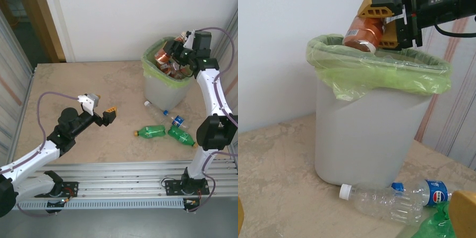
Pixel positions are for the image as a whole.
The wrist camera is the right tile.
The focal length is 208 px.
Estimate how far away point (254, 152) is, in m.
0.55
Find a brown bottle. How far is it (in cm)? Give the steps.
Pixel: (359, 35)
Opposite edges: (349, 27), (381, 37)
Span in pixels = sqrt((381 - 349)^2 + (37 - 27)^2) = 34 px
Physical span: about 5.8 cm
Depth = focal length * physical span / span in pixels = 208 * 5.8 / 34 = 35.5 cm
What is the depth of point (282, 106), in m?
0.71
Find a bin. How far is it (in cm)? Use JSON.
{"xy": [365, 138], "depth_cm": 39.1}
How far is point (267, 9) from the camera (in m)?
0.55
